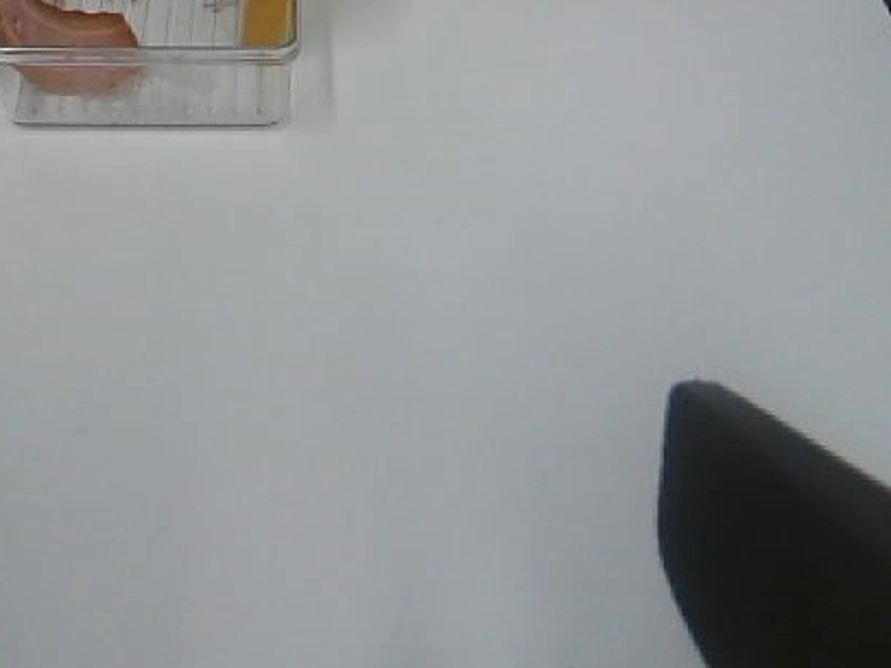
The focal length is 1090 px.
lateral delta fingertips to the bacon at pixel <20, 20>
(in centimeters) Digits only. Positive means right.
-10.3
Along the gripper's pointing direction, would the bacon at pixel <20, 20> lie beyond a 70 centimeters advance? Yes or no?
no
